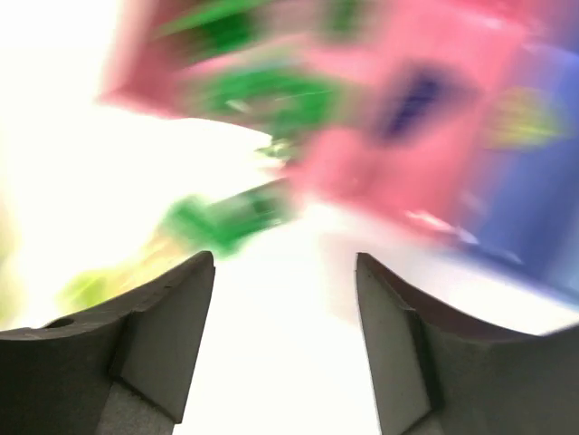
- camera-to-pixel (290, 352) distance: 11.5 inches
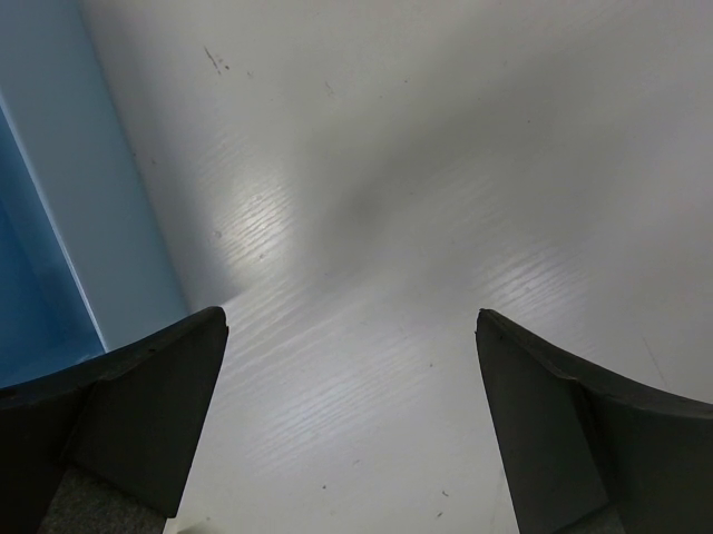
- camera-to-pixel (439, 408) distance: 9.7 inches
